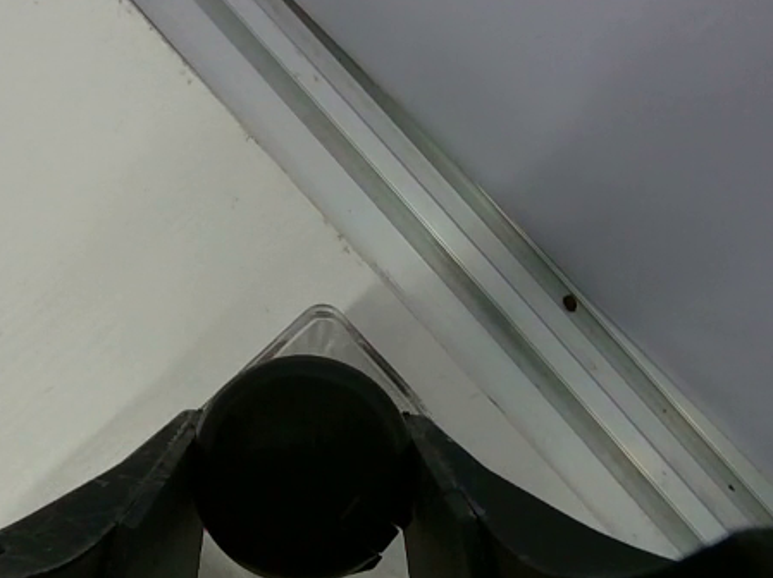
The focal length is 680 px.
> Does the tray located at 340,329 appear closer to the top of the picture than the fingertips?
yes
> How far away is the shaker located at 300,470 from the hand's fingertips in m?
0.026 m
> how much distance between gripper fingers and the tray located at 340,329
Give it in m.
0.099 m
